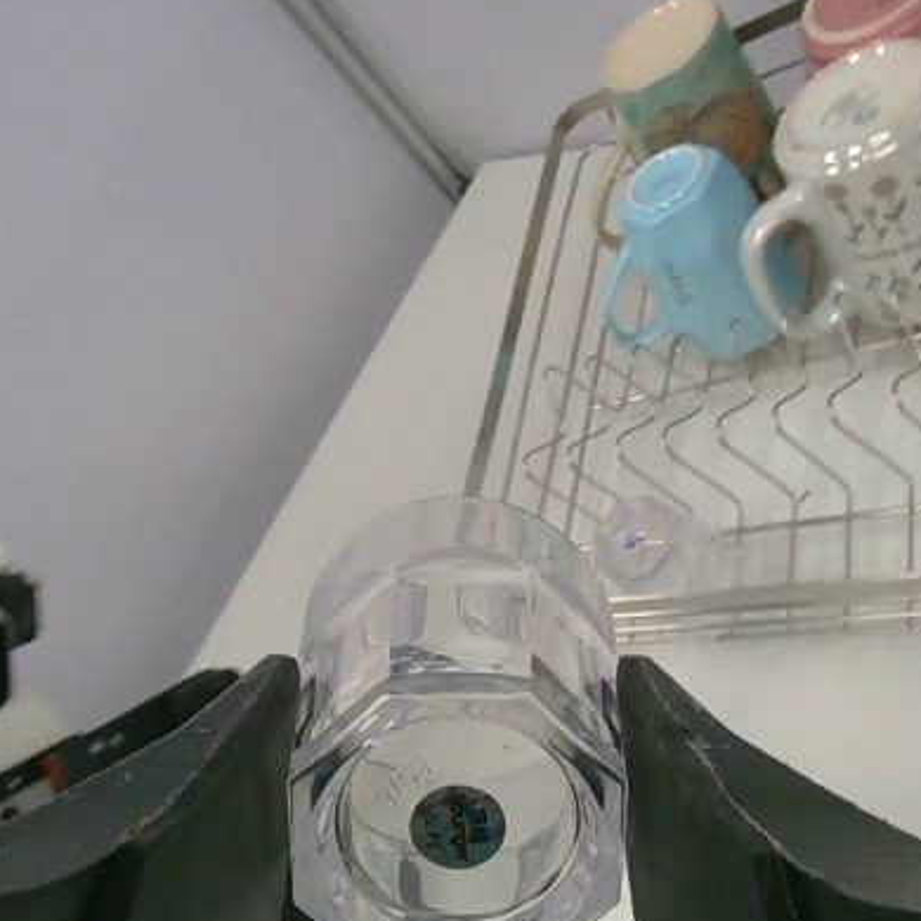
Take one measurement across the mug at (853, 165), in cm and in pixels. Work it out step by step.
Actual size ~ 13.7 cm
Opposite edges: (829, 67), (894, 325)
Apparent size = sqrt((894 - 829)**2 + (325 - 67)**2) = 266 px
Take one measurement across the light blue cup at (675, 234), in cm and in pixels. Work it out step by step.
Actual size ~ 11.8 cm
Opposite edges: (662, 153), (695, 351)
Apparent size = sqrt((695 - 662)**2 + (351 - 153)**2) = 201 px
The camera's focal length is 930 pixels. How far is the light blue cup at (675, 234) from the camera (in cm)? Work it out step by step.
Distance from the camera = focal length * actual size / apparent size = 930 * 11.8 / 201 = 54.6 cm
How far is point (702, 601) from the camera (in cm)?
40.7
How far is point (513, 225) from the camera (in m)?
0.840
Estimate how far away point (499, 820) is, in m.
0.132
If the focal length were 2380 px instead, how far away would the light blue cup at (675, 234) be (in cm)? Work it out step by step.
Distance from the camera = focal length * actual size / apparent size = 2380 * 11.8 / 201 = 139.7 cm
